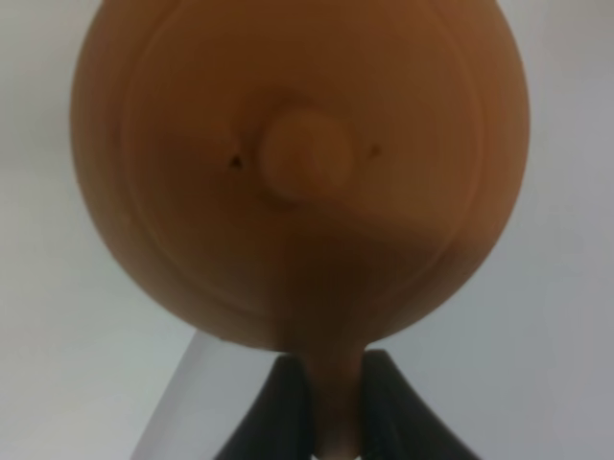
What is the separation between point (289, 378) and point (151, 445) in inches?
15.44

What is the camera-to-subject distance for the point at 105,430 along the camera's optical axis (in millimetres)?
394

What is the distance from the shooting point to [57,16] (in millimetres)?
174

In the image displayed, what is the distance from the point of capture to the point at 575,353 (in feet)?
1.201

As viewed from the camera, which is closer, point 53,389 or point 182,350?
point 53,389

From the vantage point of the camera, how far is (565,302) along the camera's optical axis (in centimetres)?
35.7

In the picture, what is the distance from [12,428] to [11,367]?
56 millimetres

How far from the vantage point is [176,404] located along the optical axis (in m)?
0.436

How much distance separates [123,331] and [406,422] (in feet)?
0.868

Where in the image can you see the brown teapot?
[305, 154]

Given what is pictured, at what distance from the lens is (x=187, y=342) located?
0.394 meters

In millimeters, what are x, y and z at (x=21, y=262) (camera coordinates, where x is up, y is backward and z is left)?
(-12, -233, 114)

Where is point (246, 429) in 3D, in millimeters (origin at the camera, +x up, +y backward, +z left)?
(-30, -88, 10)

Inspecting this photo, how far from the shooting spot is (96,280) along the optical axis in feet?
0.904

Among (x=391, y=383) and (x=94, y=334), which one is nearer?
(x=391, y=383)

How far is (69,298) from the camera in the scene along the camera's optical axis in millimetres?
270

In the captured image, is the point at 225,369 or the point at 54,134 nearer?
the point at 54,134

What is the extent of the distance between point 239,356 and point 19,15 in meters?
0.286
